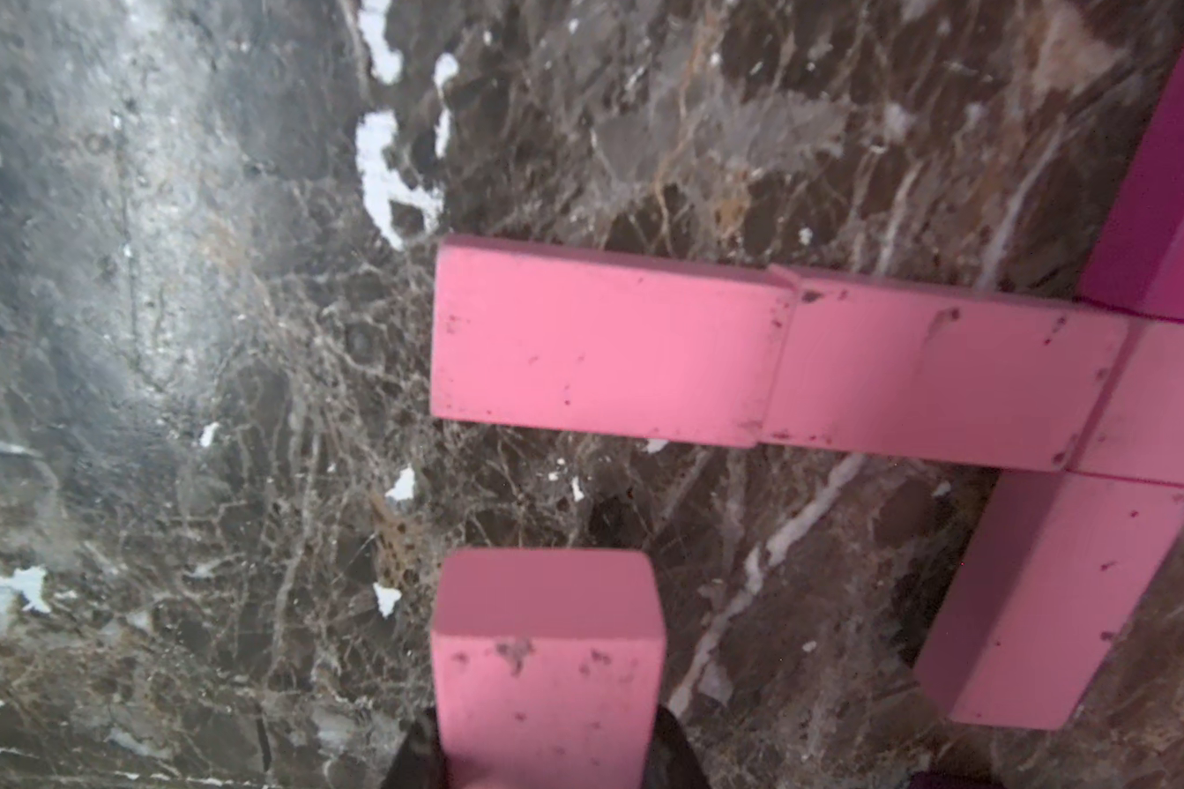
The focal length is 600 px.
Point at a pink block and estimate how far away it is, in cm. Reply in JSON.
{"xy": [546, 626], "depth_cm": 7.4}
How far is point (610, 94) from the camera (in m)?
0.10
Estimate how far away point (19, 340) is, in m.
0.11
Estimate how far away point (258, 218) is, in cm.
10.7
